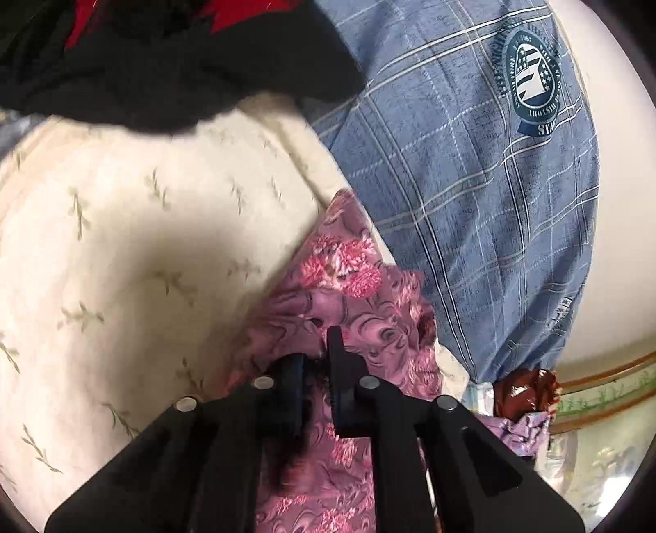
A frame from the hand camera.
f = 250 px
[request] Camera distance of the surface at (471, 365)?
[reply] 530 mm from the camera.
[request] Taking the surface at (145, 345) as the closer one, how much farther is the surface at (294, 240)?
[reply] 107 mm more distance.
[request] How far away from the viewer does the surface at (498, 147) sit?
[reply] Estimated at 223 mm.
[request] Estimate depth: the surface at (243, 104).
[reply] Maybe 189 mm.
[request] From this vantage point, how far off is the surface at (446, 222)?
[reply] 302 mm or so.
